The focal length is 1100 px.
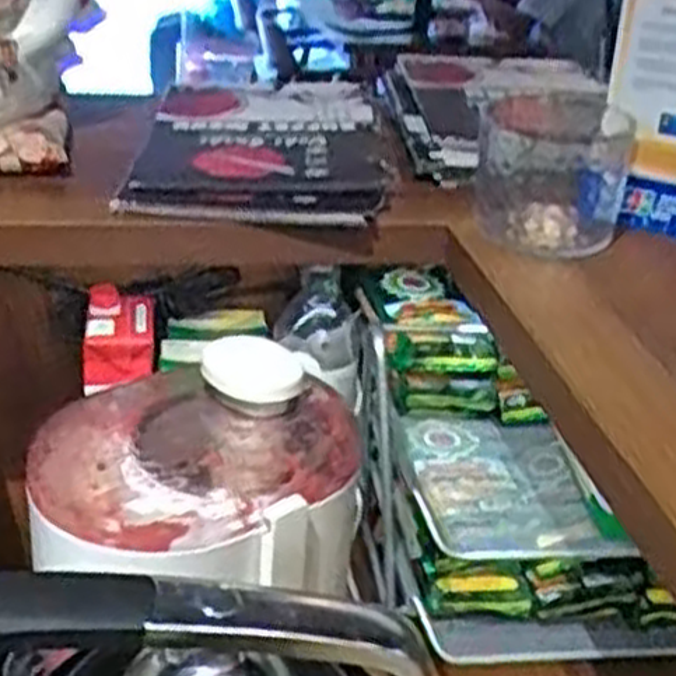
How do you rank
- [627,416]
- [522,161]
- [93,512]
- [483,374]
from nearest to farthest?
[627,416]
[93,512]
[522,161]
[483,374]

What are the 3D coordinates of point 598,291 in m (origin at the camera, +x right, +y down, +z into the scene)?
(0.178, -0.032, 0.758)

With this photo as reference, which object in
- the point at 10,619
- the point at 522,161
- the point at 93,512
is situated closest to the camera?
the point at 10,619

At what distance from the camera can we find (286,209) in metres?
0.87

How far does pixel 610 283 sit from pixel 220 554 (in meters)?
0.33

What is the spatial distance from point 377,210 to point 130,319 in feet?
0.92

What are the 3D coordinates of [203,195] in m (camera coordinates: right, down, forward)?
(-0.107, -0.113, 0.874)

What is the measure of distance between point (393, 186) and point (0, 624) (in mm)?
523

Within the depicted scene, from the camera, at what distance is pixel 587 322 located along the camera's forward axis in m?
0.70

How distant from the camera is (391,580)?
0.88 meters

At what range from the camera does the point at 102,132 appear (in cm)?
96.3

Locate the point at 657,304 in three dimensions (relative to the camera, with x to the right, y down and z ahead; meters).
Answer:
(0.217, -0.023, 0.755)

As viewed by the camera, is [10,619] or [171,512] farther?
[171,512]

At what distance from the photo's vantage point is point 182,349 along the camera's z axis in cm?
101.2

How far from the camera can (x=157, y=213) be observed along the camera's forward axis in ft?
2.73

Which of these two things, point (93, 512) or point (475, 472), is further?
point (475, 472)

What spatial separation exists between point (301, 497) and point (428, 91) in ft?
1.56

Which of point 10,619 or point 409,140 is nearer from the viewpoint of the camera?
point 10,619

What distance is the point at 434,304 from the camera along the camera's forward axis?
3.260 ft

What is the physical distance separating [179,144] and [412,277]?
0.24 metres

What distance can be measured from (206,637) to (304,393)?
30.5cm

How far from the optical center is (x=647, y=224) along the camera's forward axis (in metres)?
0.88

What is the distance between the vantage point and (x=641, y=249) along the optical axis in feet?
2.82
